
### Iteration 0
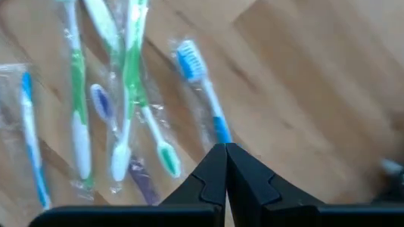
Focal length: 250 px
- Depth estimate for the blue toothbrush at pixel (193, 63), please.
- 20 cm
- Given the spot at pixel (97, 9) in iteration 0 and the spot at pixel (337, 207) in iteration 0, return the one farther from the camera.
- the spot at pixel (97, 9) in iteration 0
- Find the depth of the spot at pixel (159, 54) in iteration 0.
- 20 cm

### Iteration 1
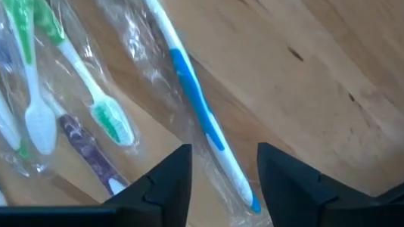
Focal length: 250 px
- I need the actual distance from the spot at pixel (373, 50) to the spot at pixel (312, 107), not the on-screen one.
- 4 cm
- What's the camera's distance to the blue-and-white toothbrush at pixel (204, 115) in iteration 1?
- 14 cm
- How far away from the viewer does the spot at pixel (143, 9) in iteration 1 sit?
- 12 cm
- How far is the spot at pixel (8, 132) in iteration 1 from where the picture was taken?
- 17 cm
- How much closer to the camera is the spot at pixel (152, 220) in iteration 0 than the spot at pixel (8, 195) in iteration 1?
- 16 cm
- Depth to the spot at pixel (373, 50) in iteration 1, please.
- 12 cm
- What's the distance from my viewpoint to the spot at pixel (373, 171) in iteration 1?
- 15 cm
